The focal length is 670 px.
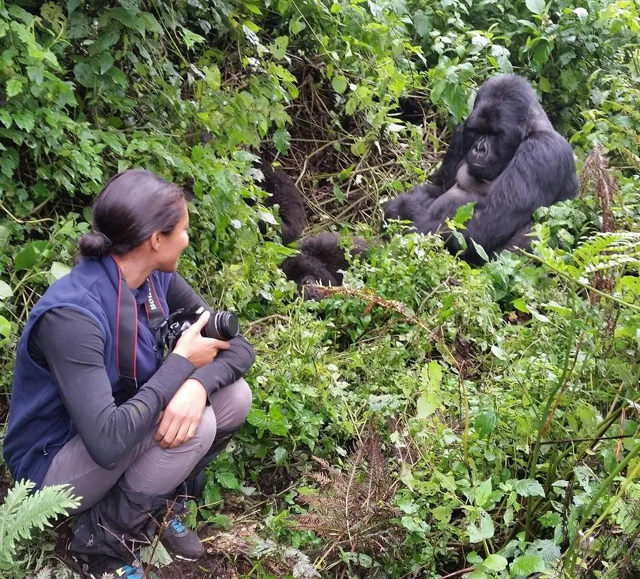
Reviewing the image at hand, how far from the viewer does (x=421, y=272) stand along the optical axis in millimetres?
3066

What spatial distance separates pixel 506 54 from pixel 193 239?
10.4 ft

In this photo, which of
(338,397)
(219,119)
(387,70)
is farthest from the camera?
(387,70)

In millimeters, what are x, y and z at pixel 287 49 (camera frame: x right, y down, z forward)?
(-218, -1617, 4492)

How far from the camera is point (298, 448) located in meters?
2.44

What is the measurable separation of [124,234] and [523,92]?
2920 mm

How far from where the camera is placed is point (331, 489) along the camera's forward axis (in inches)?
77.2

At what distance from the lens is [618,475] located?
179 centimetres

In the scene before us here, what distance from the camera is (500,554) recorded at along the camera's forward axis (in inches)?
69.3

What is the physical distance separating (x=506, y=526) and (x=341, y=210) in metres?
2.96

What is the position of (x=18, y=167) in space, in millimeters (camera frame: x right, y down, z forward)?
(-1193, -484, 2639)

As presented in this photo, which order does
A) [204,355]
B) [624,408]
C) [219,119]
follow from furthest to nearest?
[219,119] → [204,355] → [624,408]

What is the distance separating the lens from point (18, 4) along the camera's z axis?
102 inches

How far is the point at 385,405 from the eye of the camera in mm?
2328

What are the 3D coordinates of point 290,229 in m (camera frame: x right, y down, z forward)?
(-0.18, -0.36, 3.99)

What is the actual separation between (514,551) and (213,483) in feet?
3.41

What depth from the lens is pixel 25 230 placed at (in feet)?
9.04

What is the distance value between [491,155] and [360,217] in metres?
1.00

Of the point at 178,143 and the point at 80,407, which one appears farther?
the point at 178,143

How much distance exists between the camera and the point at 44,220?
2699 millimetres

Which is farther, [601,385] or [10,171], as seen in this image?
[10,171]

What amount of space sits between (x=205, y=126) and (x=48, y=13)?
2.70 ft

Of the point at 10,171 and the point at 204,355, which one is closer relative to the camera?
the point at 204,355
